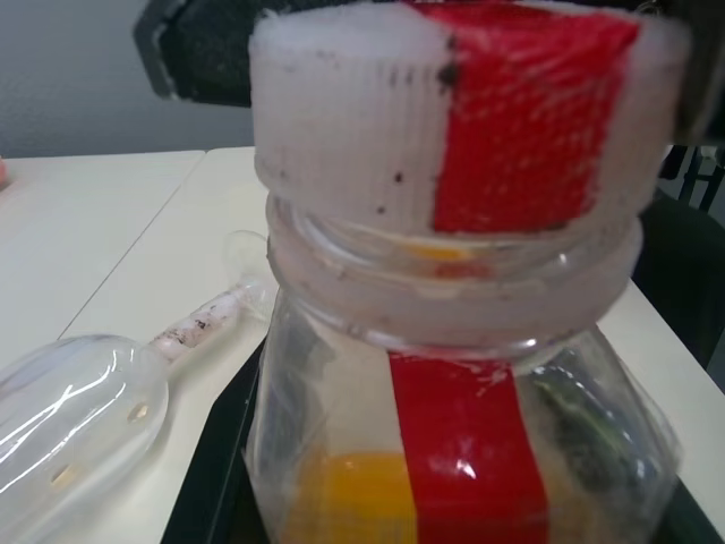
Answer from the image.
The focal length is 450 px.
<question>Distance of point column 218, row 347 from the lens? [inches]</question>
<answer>10.6 inches</answer>
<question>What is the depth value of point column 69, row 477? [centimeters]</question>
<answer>17.9 centimeters</answer>
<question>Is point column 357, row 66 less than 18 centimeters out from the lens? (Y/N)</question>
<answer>Y</answer>
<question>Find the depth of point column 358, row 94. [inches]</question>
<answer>3.5 inches</answer>
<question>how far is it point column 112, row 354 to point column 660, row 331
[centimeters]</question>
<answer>30.3 centimeters</answer>
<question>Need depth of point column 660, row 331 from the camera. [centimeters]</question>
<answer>27.1 centimeters</answer>
